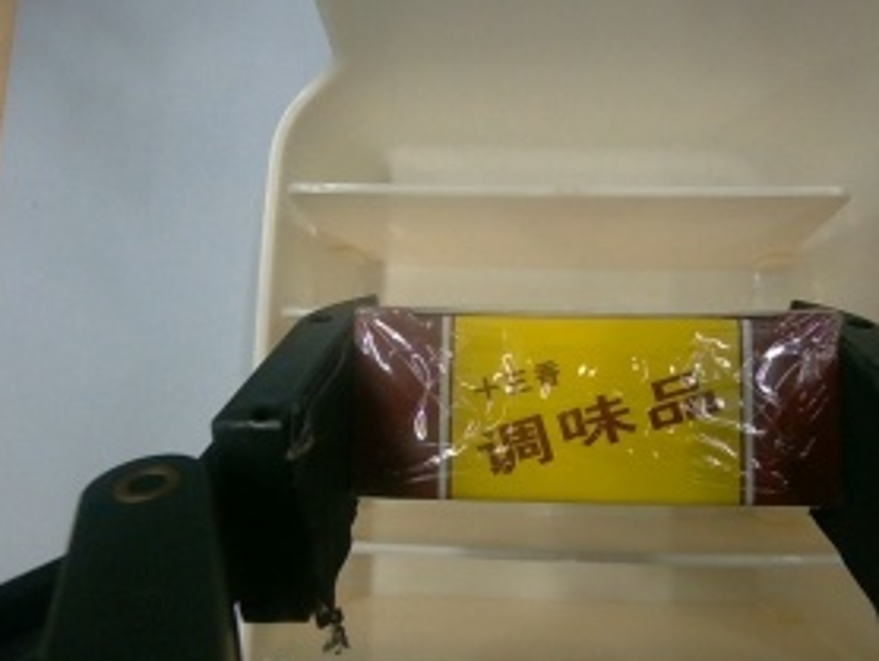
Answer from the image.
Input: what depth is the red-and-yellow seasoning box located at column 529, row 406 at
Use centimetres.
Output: 7.3 centimetres.
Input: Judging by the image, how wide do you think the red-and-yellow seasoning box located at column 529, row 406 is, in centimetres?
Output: 1.9 centimetres.
